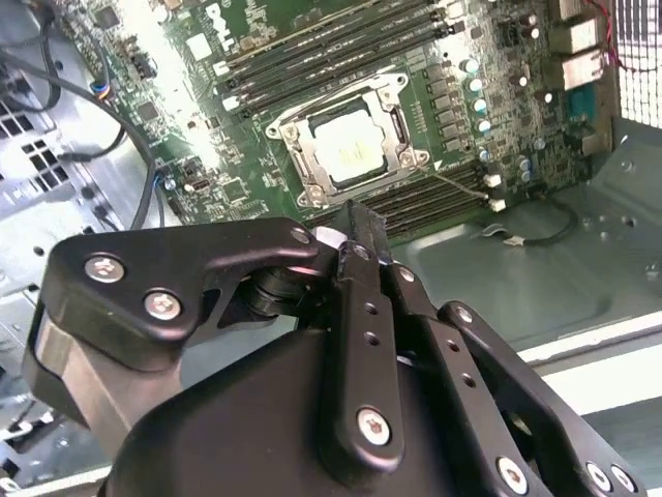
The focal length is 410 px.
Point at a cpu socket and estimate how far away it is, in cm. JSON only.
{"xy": [345, 137], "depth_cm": 28.6}
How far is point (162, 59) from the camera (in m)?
0.268
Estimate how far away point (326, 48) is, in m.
0.265
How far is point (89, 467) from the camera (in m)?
0.237
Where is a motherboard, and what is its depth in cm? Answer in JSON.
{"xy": [432, 113], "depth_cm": 28.7}
